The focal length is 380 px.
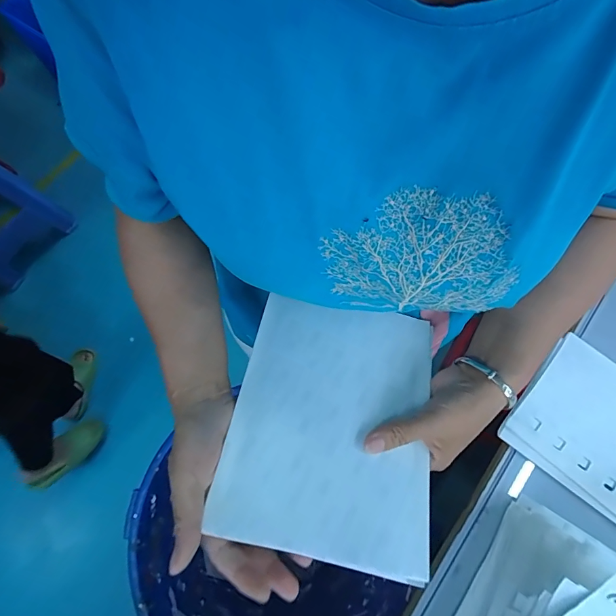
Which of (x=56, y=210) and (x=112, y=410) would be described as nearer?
(x=112, y=410)

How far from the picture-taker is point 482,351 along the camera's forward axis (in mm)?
342

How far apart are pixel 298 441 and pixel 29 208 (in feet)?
5.253

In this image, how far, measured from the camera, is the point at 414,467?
316 mm

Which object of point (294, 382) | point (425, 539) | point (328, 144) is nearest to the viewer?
point (328, 144)

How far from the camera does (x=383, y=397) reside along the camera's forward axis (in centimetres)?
34.8

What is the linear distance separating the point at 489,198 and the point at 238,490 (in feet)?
0.882

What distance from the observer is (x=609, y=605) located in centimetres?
30.6

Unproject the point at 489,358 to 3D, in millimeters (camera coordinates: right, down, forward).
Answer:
(160, 45, 334)

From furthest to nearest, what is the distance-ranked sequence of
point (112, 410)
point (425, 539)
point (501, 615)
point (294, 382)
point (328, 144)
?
point (112, 410)
point (501, 615)
point (294, 382)
point (425, 539)
point (328, 144)

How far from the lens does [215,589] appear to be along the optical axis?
808mm

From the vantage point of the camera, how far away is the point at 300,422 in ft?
1.067

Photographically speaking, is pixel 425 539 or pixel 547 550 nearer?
pixel 425 539

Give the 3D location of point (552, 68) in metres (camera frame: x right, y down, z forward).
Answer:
(0.111, -0.109, 0.172)

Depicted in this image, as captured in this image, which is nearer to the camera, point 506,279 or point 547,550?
point 506,279

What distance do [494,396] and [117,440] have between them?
1.249 m

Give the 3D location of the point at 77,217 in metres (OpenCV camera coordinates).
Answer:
(-0.933, -0.366, 1.529)

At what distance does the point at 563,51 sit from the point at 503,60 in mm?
24

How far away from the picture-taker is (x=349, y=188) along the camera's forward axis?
232mm

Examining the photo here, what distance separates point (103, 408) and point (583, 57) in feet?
4.673

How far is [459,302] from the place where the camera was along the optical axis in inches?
11.23

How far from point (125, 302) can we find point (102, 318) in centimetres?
10.0

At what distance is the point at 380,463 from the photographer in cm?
31.2
